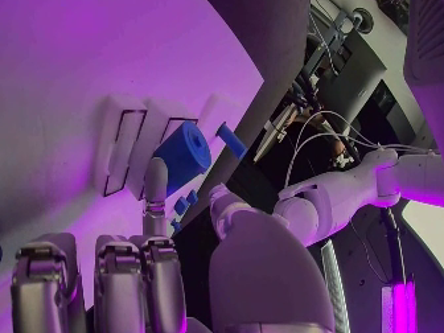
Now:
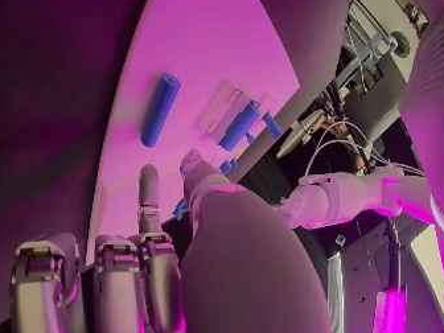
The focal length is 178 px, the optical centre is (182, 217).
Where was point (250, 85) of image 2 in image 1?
[174, 94]
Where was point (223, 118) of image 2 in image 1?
[131, 164]
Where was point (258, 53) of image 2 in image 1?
[166, 34]
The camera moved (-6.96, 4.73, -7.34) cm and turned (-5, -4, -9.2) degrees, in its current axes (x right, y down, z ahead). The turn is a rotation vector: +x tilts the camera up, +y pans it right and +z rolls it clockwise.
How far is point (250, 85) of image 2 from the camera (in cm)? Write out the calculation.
Match in image 1: (174, 94)
Lens distortion: too large to triangulate
Depth by eye: about 19.1 cm
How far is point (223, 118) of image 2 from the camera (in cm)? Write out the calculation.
Match in image 1: (131, 164)
Lens distortion: too large to triangulate
Depth by eye: about 19.2 cm
